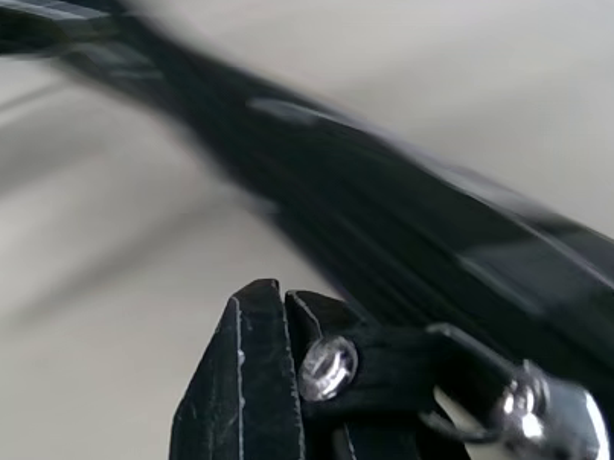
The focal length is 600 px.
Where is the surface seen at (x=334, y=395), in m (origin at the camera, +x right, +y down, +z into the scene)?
(0.003, 0.018, 0.067)

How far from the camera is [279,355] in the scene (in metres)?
0.070

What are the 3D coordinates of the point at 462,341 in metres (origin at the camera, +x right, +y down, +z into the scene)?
(0.020, 0.014, 0.079)

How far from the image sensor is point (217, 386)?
0.231 feet

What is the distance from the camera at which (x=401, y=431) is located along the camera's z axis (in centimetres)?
6.5

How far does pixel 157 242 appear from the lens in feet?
0.685

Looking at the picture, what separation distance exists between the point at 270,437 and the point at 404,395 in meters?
0.017

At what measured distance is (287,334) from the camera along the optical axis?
0.074 meters

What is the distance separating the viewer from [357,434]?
2.51 inches

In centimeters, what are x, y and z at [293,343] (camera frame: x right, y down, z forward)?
(-0.2, 1.5, 8.0)

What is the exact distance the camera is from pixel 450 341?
79 mm

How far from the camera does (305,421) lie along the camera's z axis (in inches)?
2.50

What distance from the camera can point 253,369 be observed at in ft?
0.222
